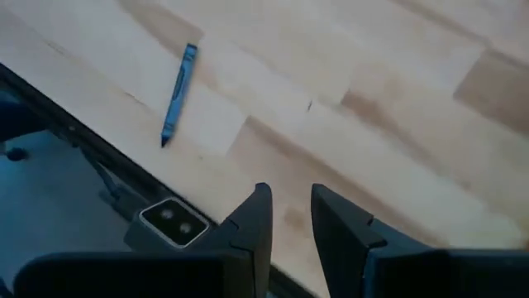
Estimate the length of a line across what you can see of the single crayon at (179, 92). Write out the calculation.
Real size ≈ 9.1 cm
Edges: (165, 145), (193, 44)
Size in pixels = √((193 - 165)² + (145 - 44)²) = 105 px
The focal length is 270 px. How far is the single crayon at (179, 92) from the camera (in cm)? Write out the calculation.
Distance = focal length · real size / size in pixels = 270 · 9.1 / 105 = 23.4 cm
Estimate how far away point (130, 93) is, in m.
0.245
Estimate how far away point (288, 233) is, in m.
0.220
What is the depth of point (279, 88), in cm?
21.4
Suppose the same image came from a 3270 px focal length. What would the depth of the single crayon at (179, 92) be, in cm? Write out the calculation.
Distance = focal length · real size / size in pixels = 3270 · 9.1 / 105 = 283.4 cm
